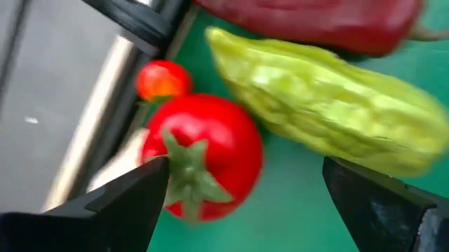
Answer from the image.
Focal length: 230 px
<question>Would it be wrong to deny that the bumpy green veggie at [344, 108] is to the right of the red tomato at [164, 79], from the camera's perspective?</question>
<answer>Yes.</answer>
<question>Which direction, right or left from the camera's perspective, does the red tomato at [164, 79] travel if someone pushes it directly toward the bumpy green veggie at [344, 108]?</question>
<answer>Right.</answer>
